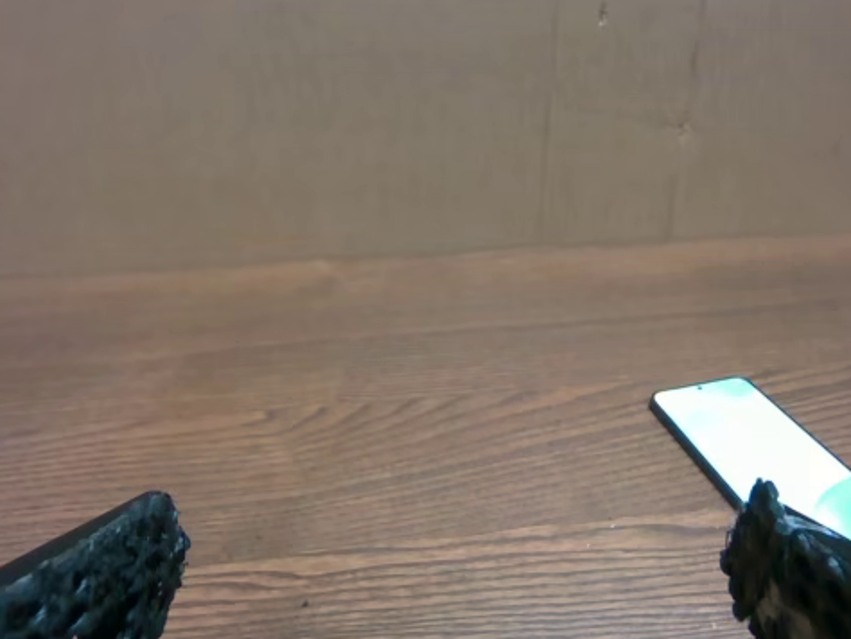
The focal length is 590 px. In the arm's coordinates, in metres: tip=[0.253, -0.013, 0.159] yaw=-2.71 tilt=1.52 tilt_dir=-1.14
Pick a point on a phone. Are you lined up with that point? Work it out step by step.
Phone: at (745, 442)
Spot straight below the gripper: below the image
Error right in the image ~ 0.169 m
Error up in the image ~ 0.204 m
Image right, in the arm's axes = (cos(yaw), sin(yaw)) = (cos(-2.71), sin(-2.71)) = (-0.908, -0.418)
Image up, in the arm's axes = (-sin(yaw), cos(yaw)) = (0.418, -0.908)
Move = error right * image right + error up * image up = 0.169 * (-0.908, -0.418) + 0.204 * (0.418, -0.908) = (-0.068, -0.256) m
Target = tip + move = (0.253, -0.013) + (-0.068, -0.256) = (0.185, -0.269) m
Length of the move = sqrt((-0.068)**2 + (-0.256)**2) = 0.265 m
Lined up (within 0.02 m)? 0.265 >= 0.02, so no
